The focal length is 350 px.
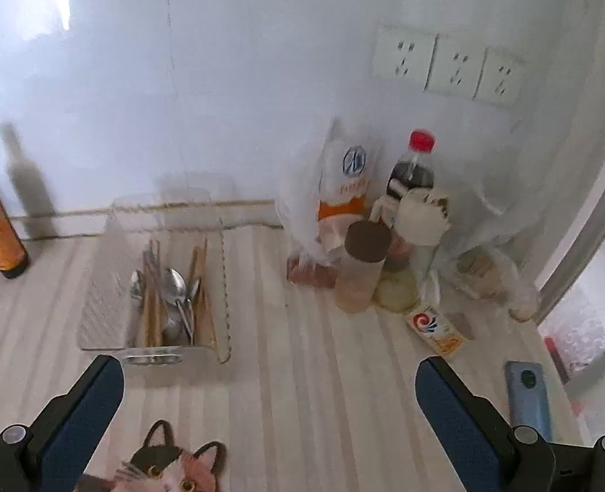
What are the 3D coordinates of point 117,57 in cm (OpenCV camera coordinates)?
(-23.6, -25.3, 37.3)

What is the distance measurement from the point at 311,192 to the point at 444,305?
261 millimetres

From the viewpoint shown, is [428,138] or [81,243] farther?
[81,243]

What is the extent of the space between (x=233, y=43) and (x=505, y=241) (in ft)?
1.615

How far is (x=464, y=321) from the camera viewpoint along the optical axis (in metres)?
0.490

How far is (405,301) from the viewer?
0.501 meters

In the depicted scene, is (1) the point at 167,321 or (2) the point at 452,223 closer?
(1) the point at 167,321

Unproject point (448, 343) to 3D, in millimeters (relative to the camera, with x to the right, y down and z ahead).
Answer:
(208, 133, 455)

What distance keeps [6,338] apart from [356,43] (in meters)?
0.657

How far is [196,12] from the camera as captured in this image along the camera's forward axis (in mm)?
355

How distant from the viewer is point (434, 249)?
0.427 meters

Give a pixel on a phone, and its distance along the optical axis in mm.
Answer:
[526,398], 392 mm

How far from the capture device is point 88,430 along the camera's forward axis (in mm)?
73

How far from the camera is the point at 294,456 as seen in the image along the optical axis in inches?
13.32

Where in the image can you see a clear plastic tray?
(100, 327)

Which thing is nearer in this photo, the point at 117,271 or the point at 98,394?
the point at 98,394

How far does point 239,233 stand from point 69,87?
1.187ft

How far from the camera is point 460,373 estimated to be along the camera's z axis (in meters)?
0.428

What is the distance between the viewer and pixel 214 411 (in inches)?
14.44
